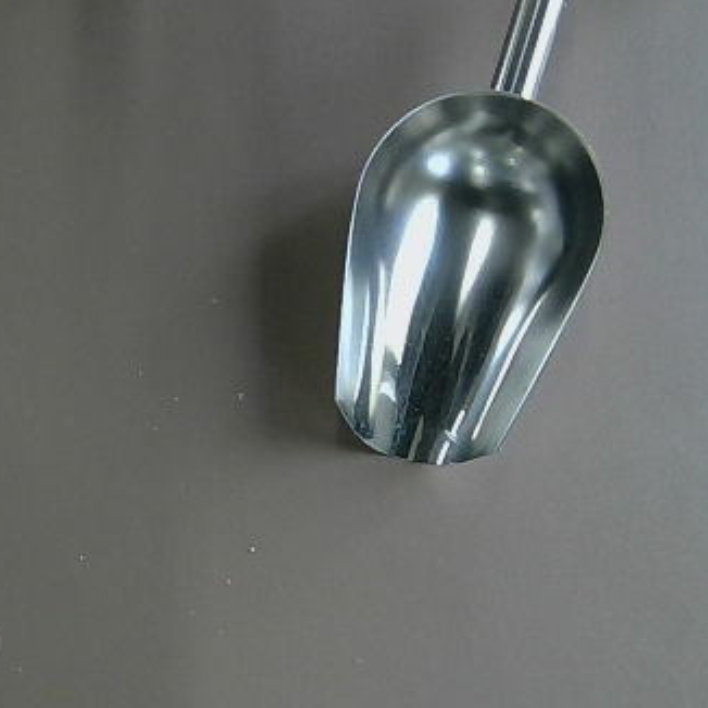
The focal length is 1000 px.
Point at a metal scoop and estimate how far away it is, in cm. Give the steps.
Pixel: (478, 198)
Endpoints: (377, 149), (598, 180)
Apparent size = sqrt((598 - 377)**2 + (180 - 149)**2) = 223 px
Actual size ~ 8.5 cm
Distance = focal length * actual size / apparent size = 1000 * 8.5 / 223 = 38.1 cm
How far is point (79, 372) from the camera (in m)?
0.424
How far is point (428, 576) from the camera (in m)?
0.408
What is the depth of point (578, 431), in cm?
41.5
